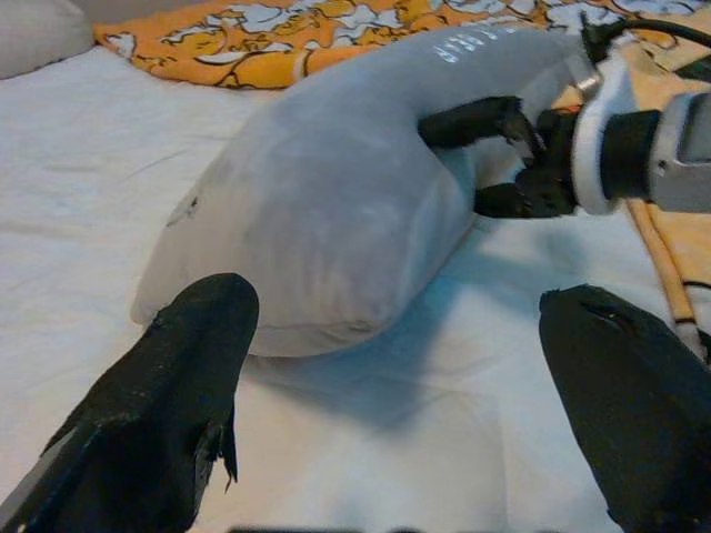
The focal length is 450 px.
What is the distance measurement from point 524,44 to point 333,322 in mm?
295

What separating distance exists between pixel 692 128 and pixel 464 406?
0.667ft

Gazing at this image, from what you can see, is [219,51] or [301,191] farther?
[219,51]

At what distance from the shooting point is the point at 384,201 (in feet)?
0.770

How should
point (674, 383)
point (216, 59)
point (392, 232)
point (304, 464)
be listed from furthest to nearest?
1. point (216, 59)
2. point (304, 464)
3. point (392, 232)
4. point (674, 383)

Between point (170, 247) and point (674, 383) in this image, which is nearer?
point (674, 383)

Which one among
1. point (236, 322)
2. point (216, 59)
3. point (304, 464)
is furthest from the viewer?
point (216, 59)

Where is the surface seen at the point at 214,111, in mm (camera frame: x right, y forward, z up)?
(-211, 669, 236)

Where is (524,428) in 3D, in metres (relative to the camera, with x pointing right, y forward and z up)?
(0.109, 0.293, -0.103)

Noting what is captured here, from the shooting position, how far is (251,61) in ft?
2.322

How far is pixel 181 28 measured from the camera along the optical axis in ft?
3.016

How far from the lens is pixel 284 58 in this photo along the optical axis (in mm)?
682

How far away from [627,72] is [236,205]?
0.235 m

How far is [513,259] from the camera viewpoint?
39.7 centimetres

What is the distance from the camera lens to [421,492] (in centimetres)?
26.7

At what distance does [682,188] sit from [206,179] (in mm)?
266

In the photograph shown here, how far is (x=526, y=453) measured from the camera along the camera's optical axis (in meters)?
0.282

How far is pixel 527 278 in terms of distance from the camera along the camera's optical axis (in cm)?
38.0

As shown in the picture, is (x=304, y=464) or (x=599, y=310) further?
(x=304, y=464)

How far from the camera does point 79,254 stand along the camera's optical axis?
0.457m

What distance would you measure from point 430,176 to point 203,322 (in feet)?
0.686

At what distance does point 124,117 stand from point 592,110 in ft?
2.204

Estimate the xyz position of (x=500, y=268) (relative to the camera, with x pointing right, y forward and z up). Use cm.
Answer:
(12.4, 39.0, 0.2)
